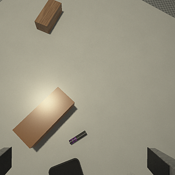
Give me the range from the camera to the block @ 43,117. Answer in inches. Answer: 12.5
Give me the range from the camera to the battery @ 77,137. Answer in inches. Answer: 13.5
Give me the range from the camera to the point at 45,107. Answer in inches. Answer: 12.8
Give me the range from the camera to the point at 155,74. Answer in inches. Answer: 16.7
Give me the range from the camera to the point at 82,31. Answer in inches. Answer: 17.4
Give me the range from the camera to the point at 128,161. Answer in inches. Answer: 13.7
